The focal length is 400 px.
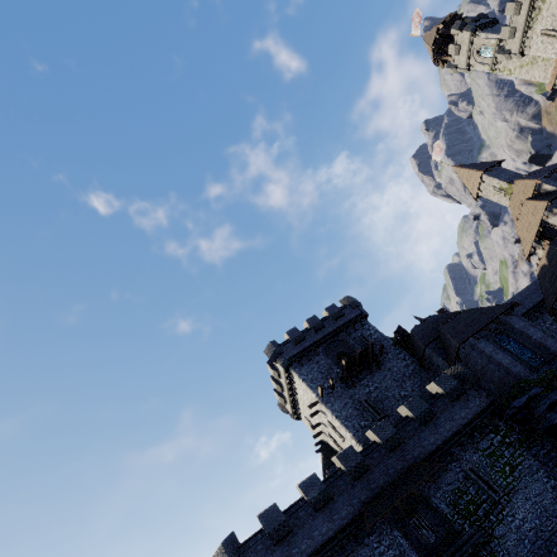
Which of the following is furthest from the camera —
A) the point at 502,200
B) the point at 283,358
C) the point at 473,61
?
the point at 473,61

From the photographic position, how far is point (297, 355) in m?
39.5

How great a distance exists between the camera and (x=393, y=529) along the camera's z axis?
2247 centimetres

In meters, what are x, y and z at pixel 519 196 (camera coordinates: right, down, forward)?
(27.19, -9.05, 45.45)

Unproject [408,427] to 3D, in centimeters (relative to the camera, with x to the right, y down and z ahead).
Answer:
(887, 1016, 2662)

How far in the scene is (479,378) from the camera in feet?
95.5

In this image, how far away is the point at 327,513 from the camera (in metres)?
23.3

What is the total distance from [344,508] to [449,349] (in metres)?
16.3

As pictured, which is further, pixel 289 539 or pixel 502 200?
pixel 502 200

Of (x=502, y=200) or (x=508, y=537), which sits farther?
(x=502, y=200)

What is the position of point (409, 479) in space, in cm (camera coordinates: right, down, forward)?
(805, 1228, 2373)

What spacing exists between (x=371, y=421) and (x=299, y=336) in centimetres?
1105

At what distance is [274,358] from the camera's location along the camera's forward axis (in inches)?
1566

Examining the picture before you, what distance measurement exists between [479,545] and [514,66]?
62161 mm

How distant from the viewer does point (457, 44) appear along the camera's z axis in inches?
2497

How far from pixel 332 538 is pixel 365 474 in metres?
4.26

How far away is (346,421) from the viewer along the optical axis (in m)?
33.9

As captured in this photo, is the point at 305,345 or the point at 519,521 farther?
the point at 305,345

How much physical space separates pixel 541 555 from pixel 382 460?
930 cm

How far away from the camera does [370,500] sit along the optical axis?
23.4 m

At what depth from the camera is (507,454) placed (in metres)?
24.8

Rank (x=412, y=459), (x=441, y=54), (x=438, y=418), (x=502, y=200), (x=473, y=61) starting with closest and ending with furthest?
(x=412, y=459) < (x=438, y=418) < (x=502, y=200) < (x=473, y=61) < (x=441, y=54)

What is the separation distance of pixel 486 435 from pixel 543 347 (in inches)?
364
